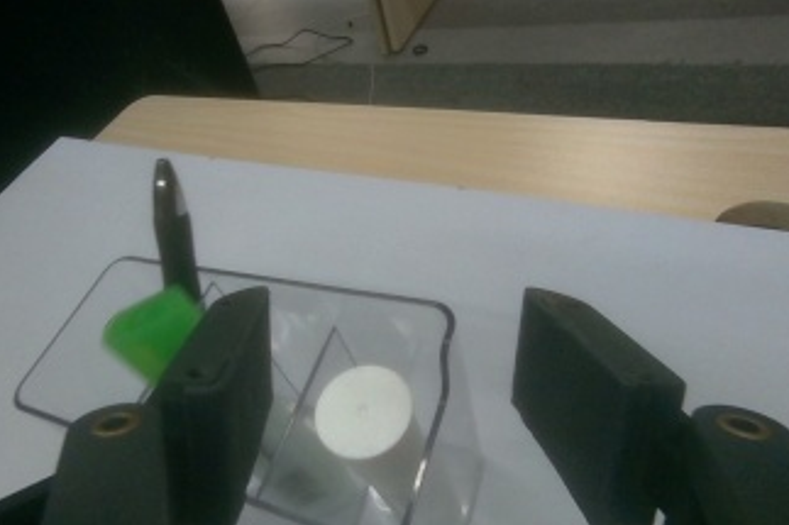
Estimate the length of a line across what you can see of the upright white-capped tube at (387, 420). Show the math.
Real size ≈ 2.4 cm
Edges: (348, 463), (411, 395)
Size in pixels = √((411 - 348)² + (463 - 395)²) = 93 px
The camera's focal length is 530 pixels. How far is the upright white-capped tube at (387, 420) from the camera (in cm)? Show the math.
Distance = focal length · real size / size in pixels = 530 · 2.4 / 93 = 13.7 cm
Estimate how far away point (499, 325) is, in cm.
24.9
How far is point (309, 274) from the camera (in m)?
0.302
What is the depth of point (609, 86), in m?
1.377
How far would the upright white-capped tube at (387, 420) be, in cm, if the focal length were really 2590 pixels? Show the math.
Distance = focal length · real size / size in pixels = 2590 · 2.4 / 93 = 66.8 cm
